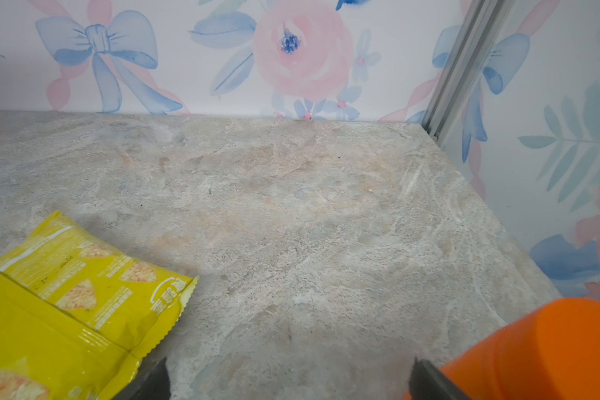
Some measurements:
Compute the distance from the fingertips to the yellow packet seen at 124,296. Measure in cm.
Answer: roughly 12.0 centimeters
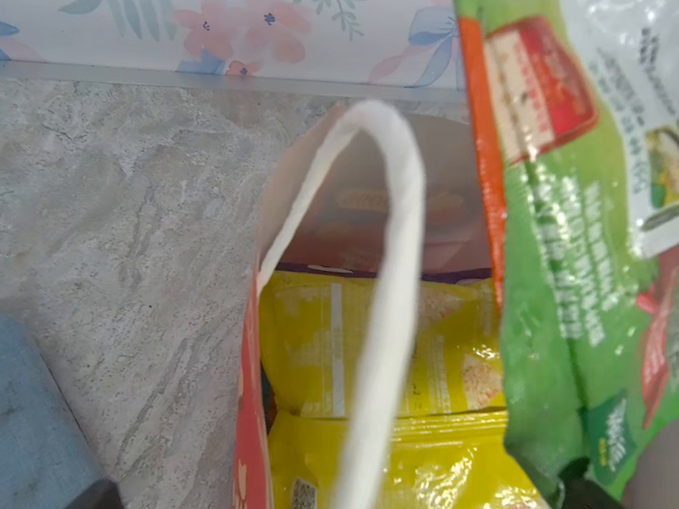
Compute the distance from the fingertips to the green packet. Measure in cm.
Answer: roughly 9.2 centimeters
